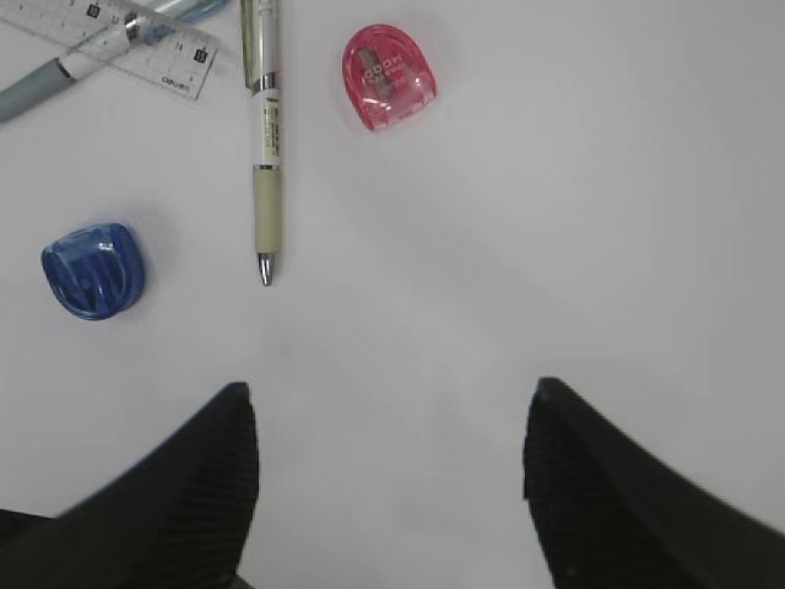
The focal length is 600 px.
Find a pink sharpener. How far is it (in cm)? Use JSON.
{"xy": [389, 75], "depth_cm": 26.5}
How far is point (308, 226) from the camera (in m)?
0.285
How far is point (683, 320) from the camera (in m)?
0.296
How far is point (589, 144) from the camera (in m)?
0.285
